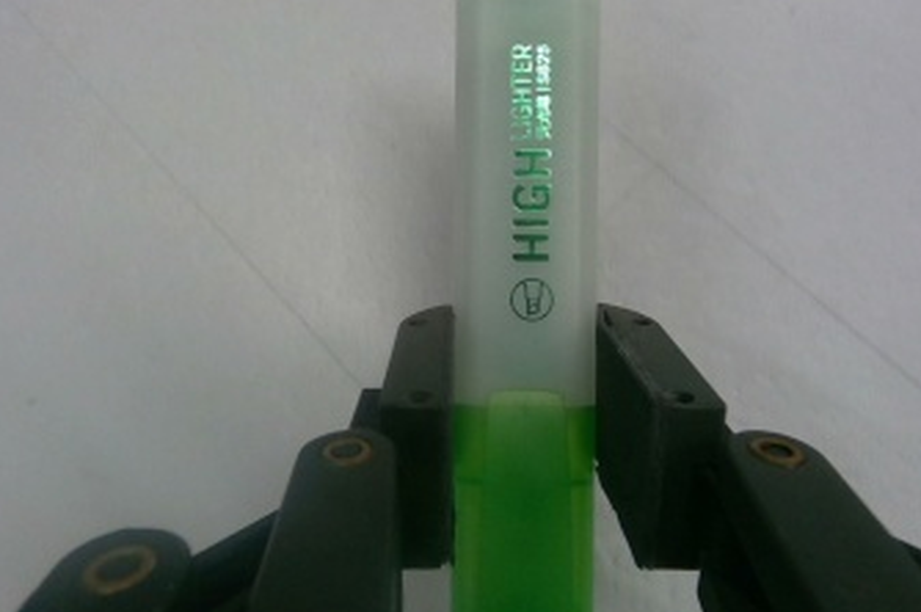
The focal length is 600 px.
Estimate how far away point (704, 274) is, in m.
0.14
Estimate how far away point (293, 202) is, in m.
0.15
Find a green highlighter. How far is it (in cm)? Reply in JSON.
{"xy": [525, 73], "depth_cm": 8.2}
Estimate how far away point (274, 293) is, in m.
0.15
